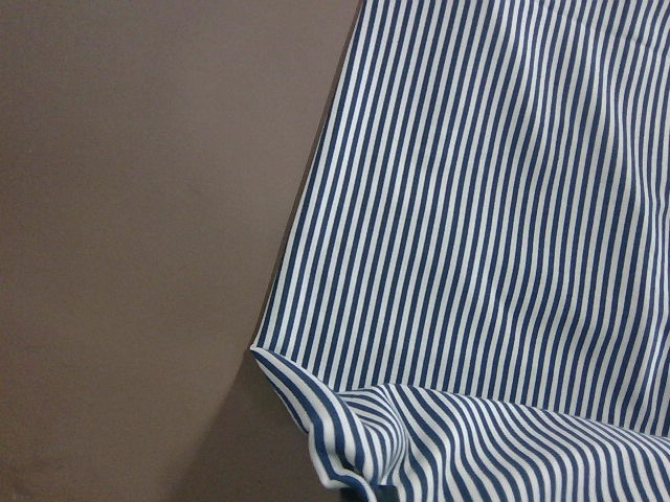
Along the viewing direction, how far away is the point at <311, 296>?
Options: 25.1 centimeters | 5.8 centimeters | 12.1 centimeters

25.1 centimeters

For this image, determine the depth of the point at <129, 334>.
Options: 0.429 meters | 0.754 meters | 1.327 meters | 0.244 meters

0.244 meters

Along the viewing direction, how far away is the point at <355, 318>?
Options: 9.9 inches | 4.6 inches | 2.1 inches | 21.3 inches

9.9 inches

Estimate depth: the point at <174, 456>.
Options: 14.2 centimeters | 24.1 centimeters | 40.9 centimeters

24.1 centimeters

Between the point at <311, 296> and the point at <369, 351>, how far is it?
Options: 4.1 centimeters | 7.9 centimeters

4.1 centimeters

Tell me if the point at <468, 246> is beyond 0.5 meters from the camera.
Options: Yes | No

No

